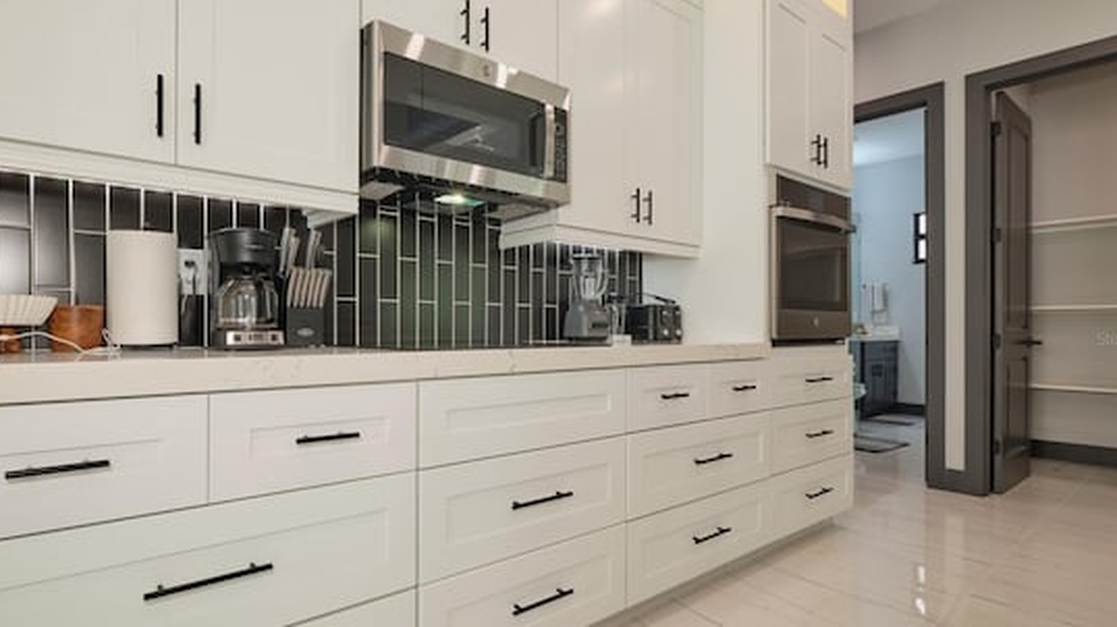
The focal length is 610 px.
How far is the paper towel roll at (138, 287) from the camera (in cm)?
154.8
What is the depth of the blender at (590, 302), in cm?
256.6
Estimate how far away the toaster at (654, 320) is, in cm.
267.4
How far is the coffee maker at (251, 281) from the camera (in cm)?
159.5
